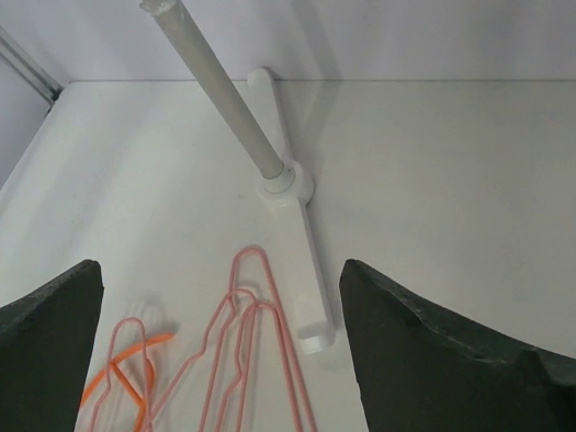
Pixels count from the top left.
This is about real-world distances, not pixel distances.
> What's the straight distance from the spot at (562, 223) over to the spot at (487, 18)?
19 cm
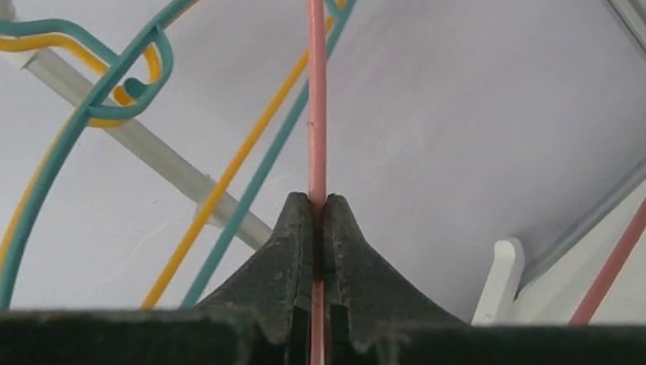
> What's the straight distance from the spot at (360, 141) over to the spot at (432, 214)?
13 cm
